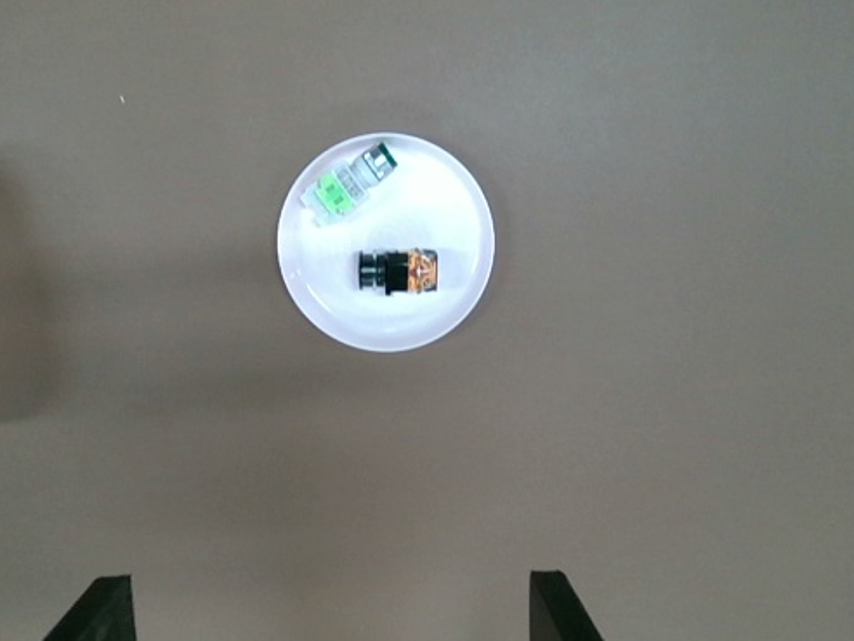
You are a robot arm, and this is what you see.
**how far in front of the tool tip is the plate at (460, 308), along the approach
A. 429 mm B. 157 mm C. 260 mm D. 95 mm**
A

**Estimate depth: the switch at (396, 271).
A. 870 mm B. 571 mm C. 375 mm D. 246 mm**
B

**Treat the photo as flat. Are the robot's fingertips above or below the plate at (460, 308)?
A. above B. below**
B

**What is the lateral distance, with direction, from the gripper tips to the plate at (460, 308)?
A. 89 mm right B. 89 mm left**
A

